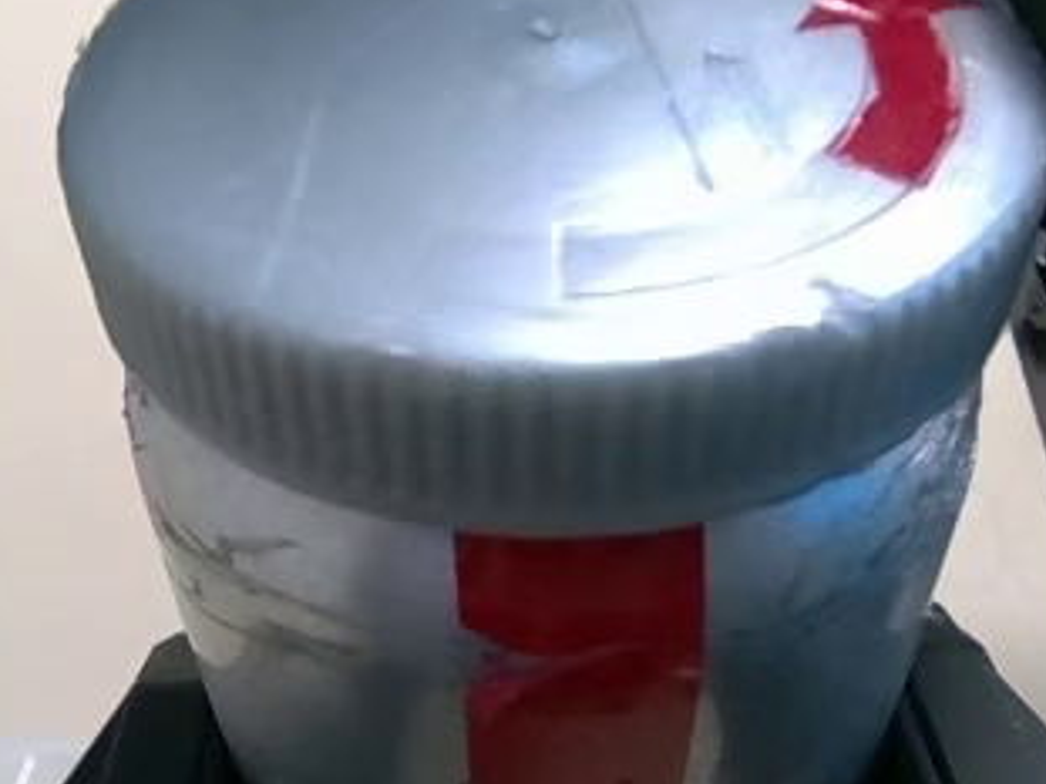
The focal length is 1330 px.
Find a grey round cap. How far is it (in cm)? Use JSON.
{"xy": [523, 190], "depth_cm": 6.3}
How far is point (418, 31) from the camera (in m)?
0.072
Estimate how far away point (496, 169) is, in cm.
6.4
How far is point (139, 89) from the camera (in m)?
0.070
